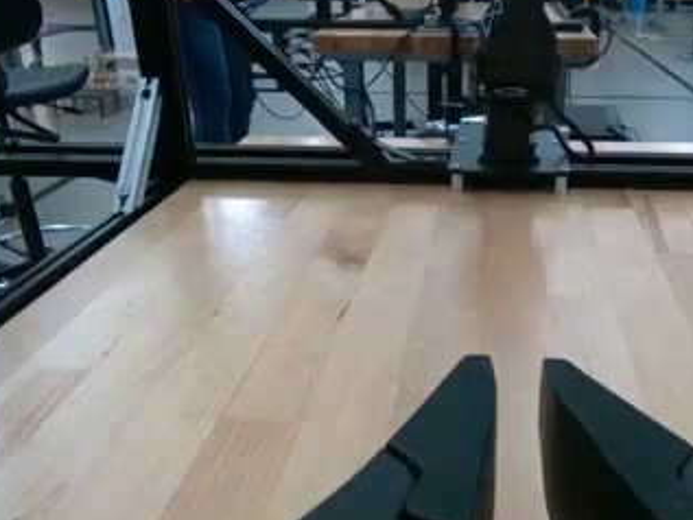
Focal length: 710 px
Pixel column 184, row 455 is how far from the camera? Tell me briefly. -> From the viewpoint of this photo, pixel column 184, row 455 is 37.7 cm away.
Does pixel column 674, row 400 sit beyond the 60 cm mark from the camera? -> no
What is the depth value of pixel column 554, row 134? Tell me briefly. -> Along the camera's viewing axis, pixel column 554, row 134 is 76.6 cm out.
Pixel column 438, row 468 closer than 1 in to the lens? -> no
